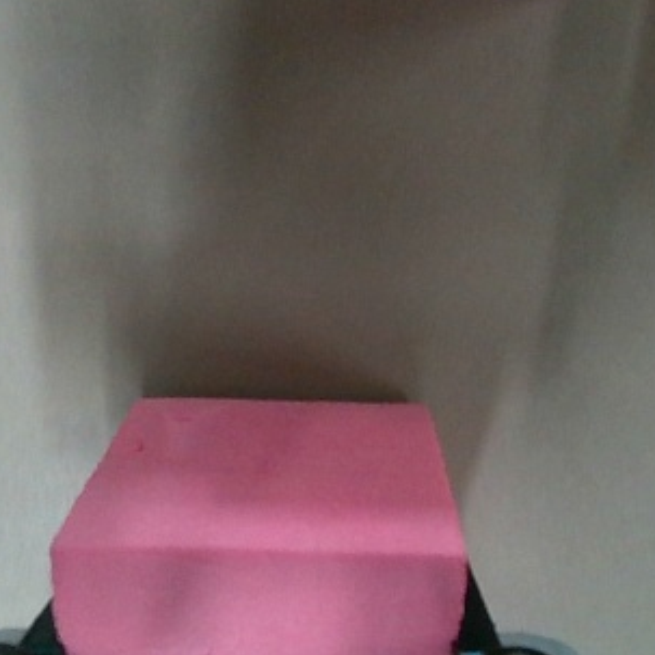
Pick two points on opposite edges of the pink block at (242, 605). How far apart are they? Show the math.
Actual size ≈ 5.7 cm
Edge pixels: (55, 605), (461, 605)
Apparent size = 461 - 55 = 406 px
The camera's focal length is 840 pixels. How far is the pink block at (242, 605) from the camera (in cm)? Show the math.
Distance from the camera = focal length × actual size / apparent size = 840 × 5.7 / 406 = 11.8 cm
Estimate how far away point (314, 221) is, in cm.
16.7
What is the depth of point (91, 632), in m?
0.118
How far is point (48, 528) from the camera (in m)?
0.180
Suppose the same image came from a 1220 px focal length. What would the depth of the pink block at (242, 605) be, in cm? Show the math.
Distance from the camera = focal length × actual size / apparent size = 1220 × 5.7 / 406 = 17.1 cm
